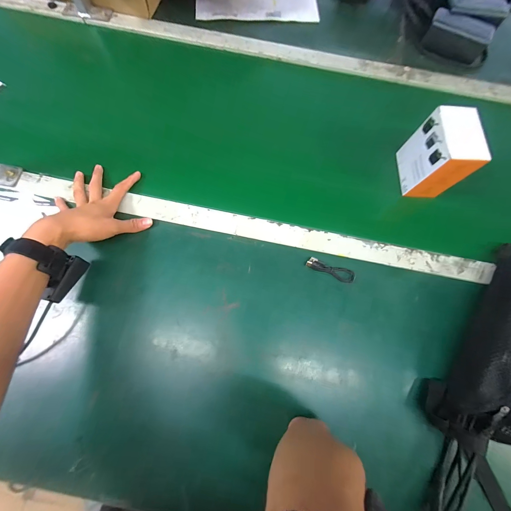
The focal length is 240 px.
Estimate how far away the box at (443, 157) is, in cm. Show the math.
Endpoints: (395, 154), (491, 153)
Actual size ≈ 17.0 cm
Size in pixels = sqrt((491 - 395)^2 + (154 - 153)^2) = 96 px
Distance = focal length * actual size / size in pixels = 240 * 17.0 / 96 = 42.5 cm
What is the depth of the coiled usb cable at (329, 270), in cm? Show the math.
Endpoints: (305, 262), (354, 278)
Actual size ≈ 8.7 cm
Size in pixels = sqrt((354 - 305)^2 + (278 - 262)^2) = 52 px
Distance = focal length * actual size / size in pixels = 240 * 8.7 / 52 = 40.2 cm
